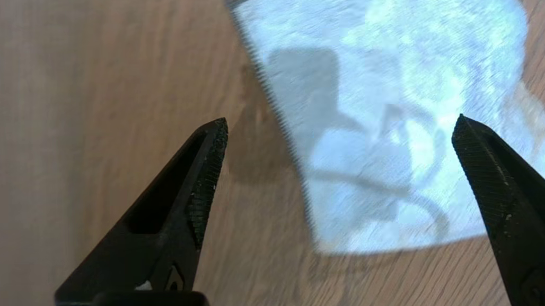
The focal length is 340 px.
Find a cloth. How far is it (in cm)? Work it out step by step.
Pixel: (383, 33)
Edge pixels: (285, 134), (523, 49)
Apparent size = sqrt((523 - 285)**2 + (134 - 49)**2) = 253 px
Actual size ~ 17.3 cm
Distance from the camera = focal length * actual size / apparent size = 340 * 17.3 / 253 = 23.2 cm
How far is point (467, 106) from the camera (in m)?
0.226
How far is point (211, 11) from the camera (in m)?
0.232
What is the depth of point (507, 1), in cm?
21.5
